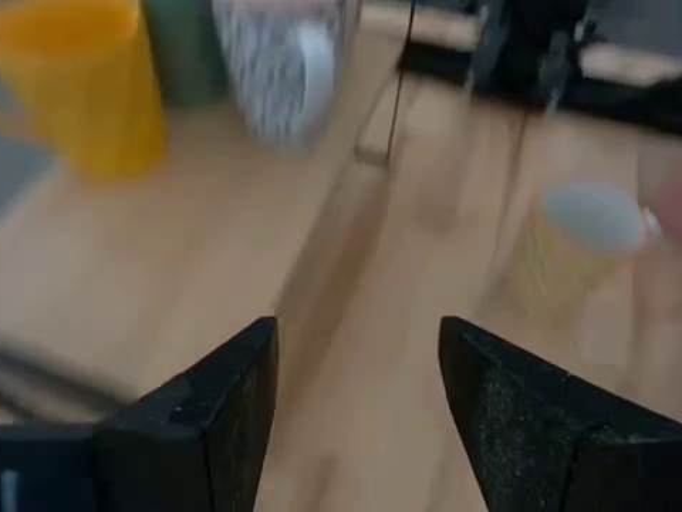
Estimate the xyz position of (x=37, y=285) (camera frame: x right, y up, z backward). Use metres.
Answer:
(-0.171, -0.016, -0.250)

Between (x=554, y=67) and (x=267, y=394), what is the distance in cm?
60.2

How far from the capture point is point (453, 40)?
69.6cm

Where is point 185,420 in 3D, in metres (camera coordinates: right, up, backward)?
(-0.020, -0.021, -0.059)

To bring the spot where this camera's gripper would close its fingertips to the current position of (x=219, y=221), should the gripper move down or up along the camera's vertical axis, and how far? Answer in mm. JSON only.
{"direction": "up", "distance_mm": 42}

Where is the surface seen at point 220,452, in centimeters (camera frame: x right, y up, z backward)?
(-1.7, -2.7, -6.3)

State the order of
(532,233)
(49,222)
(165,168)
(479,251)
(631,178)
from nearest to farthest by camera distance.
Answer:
(49,222)
(165,168)
(532,233)
(479,251)
(631,178)

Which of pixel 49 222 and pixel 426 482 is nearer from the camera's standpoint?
pixel 49 222

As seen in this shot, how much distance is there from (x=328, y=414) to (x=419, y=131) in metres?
0.367

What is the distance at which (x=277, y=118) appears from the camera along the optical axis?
30.2cm

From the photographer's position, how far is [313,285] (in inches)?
17.12

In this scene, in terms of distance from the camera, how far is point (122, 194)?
0.965ft

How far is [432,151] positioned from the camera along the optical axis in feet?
1.821

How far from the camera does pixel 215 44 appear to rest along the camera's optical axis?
0.328 metres

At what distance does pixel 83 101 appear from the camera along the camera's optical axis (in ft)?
0.835

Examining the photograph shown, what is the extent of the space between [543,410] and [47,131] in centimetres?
30.7

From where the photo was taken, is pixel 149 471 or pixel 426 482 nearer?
pixel 149 471

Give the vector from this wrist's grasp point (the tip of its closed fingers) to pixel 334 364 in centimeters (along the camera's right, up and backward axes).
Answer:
(-1.1, -7.2, -28.0)

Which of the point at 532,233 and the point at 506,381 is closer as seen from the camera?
the point at 506,381

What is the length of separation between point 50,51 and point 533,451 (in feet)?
1.111

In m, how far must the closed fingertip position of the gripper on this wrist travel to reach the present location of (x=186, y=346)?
0.152

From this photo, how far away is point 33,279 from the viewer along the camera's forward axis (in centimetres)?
25.3

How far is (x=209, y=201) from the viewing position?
293mm

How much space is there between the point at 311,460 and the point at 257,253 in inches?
6.81

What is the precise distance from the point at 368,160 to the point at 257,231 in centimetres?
29.0

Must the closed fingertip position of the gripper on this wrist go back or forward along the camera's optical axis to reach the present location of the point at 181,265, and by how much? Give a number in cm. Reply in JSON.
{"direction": "forward", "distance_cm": 15.3}

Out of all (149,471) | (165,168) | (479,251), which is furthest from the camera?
(479,251)
